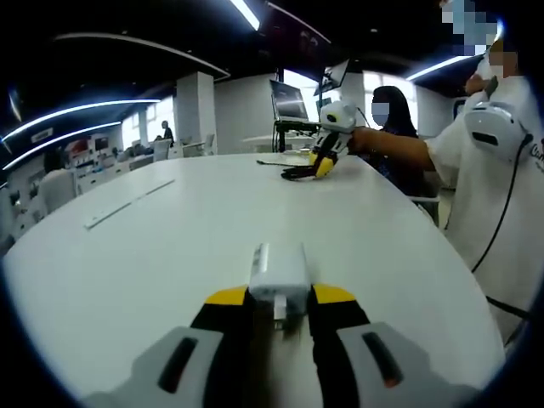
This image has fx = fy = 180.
The point at (x=307, y=95) — depth (feet)? Round it.
13
Taking 2 feet as the threshold, is the point at (x=358, y=182) beyond it from the camera?
No
Could you check which is nearer to the camera, the point at (x=405, y=314) or the point at (x=217, y=104)?
point at (x=405, y=314)
Please compare the point at (x=229, y=125) and the point at (x=322, y=110) and say which is nearer to the camera.
point at (x=322, y=110)
Estimate the camera's range to the point at (x=319, y=89). Answer in feet. Round it.
5
In the actual world, the point at (x=307, y=95) is how far from the point at (x=358, y=182) (feet)? Round it.
15
